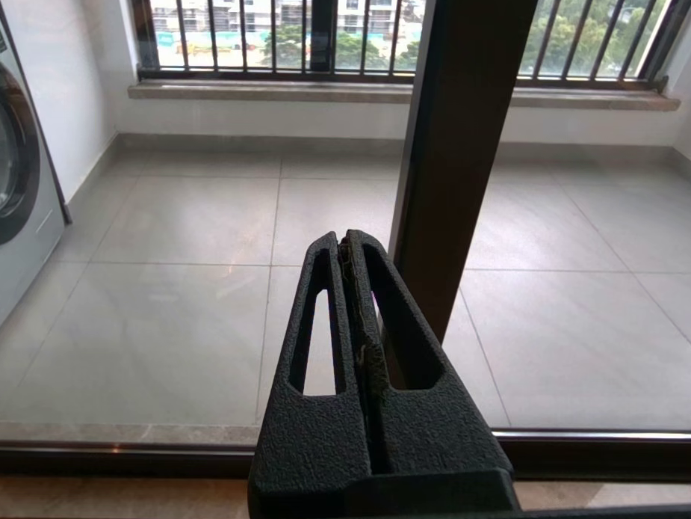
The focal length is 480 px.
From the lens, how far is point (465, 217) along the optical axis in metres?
0.541

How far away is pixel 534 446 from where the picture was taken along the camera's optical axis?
928mm

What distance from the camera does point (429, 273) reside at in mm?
591

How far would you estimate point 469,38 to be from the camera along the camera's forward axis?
0.422 metres

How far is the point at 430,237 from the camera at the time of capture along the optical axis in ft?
1.828

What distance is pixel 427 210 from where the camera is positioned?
53.3cm

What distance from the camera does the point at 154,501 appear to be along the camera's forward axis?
34.34 inches

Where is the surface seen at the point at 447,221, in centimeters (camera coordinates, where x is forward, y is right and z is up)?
(54.3, 11.1, 4.2)

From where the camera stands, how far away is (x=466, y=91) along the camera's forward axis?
17.71 inches

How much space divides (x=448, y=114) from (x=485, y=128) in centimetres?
4.0

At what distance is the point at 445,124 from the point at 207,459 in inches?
29.65

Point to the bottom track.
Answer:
(646, 441)

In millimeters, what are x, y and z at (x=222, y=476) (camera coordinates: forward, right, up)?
(917, -243, -428)

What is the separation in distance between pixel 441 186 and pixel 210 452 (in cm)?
68.0
